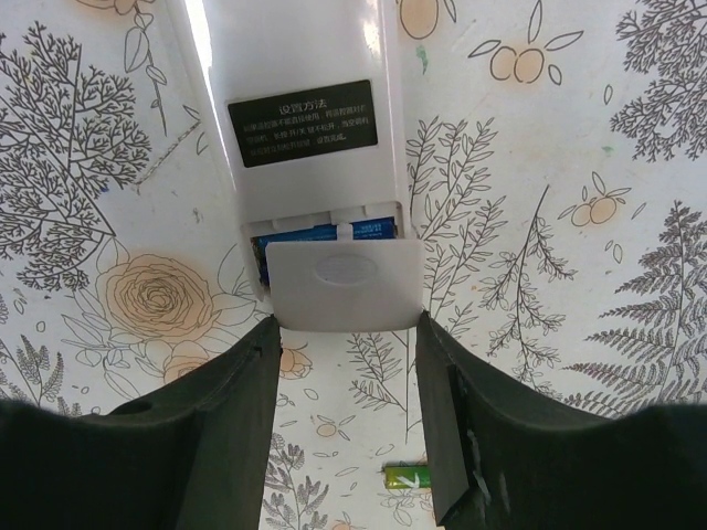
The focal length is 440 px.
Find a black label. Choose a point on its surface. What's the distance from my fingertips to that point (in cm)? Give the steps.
Where the fingertips would meet: pixel (349, 325), depth ~ 14.9 cm
Black label: pixel (303, 124), depth ~ 11.3 cm
Ahead = object depth - fingertip depth = 11.3 - 14.9 = -3.6 cm
Right of the fingertips ~ -1.2 cm
Down from the fingertips ~ -5.7 cm
Distance = sqrt(ahead**2 + right**2 + down**2) = sqrt((-3.6)**2 + (-1.2)**2 + (-5.7)**2) = 6.8 cm
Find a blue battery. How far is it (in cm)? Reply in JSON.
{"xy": [373, 229], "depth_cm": 13.3}
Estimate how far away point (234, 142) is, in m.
0.114
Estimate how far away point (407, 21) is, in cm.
11.8
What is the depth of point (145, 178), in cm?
13.5
